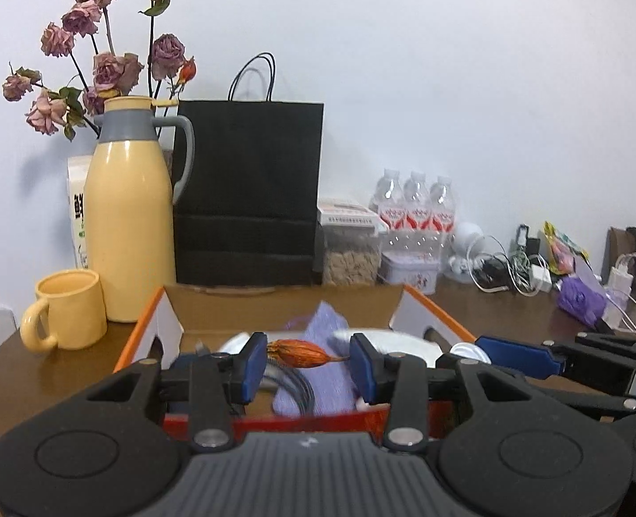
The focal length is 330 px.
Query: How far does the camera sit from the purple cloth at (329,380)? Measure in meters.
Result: 0.303 m.
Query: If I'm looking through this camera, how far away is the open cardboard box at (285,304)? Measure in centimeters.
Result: 41.8 cm.
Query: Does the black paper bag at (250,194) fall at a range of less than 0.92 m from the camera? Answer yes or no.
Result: Yes.
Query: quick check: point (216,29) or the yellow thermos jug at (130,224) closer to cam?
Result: The yellow thermos jug at (130,224).
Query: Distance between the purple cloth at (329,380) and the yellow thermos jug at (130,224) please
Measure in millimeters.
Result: 313 mm.
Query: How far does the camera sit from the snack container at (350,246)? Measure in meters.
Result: 0.580 m.
